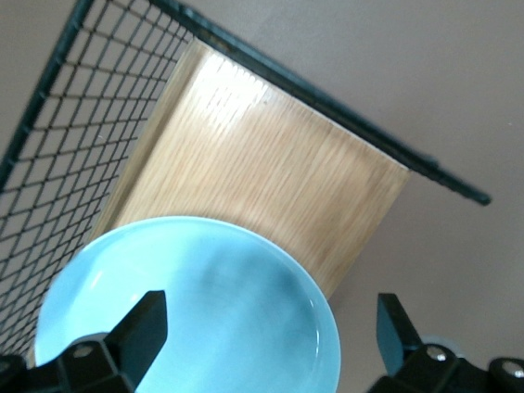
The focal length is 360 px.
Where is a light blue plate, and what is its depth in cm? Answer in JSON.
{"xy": [252, 325], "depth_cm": 22.6}
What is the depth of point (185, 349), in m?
0.23
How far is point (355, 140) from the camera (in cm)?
21.4
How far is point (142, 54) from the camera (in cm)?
35.6
